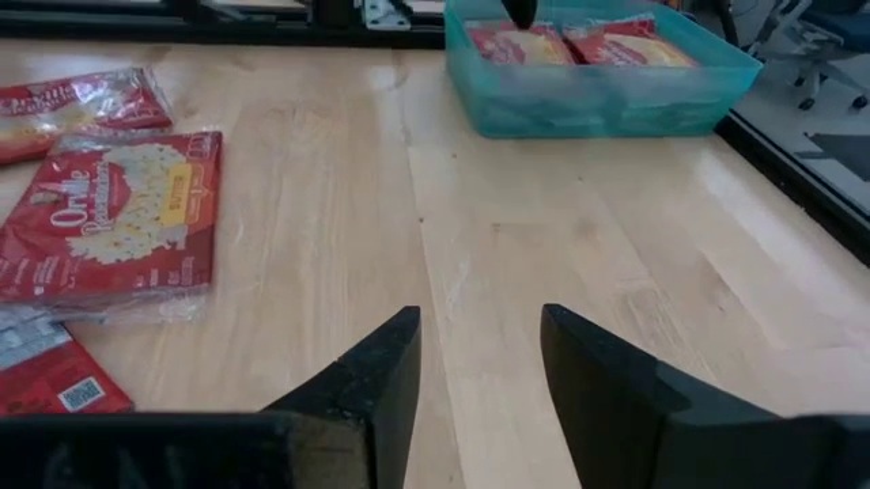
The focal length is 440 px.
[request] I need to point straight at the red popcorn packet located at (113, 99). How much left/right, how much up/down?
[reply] left: 27.0 centimeters / up: 4.4 centimeters
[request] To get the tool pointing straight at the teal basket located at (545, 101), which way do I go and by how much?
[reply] right: 7.4 centimeters / up: 4.2 centimeters
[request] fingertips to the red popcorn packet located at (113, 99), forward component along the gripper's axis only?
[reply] 27.1 centimeters
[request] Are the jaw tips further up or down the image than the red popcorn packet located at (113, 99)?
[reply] down
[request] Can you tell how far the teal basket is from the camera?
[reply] 34.3 centimeters
